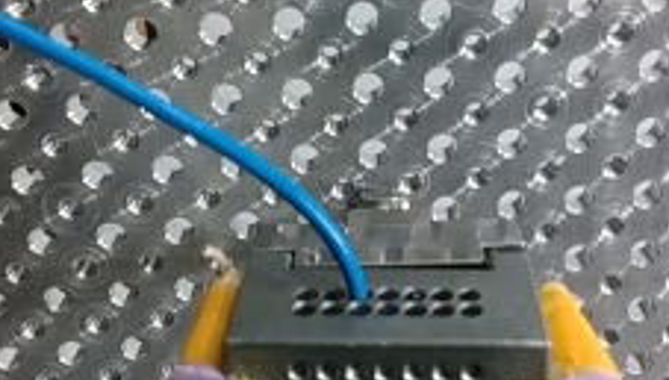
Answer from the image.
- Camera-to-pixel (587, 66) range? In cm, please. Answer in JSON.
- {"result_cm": 24.3}
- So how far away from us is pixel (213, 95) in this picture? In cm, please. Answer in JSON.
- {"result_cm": 24.9}
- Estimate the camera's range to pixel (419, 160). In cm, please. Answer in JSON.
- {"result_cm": 25.5}
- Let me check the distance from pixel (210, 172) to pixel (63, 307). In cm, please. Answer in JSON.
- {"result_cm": 6.6}
